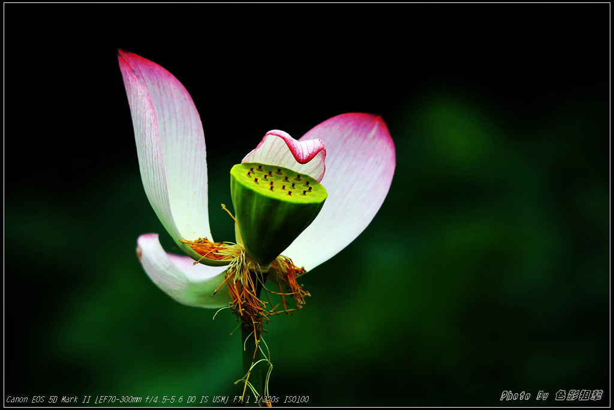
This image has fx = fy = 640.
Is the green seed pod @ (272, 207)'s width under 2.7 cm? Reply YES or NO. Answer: NO
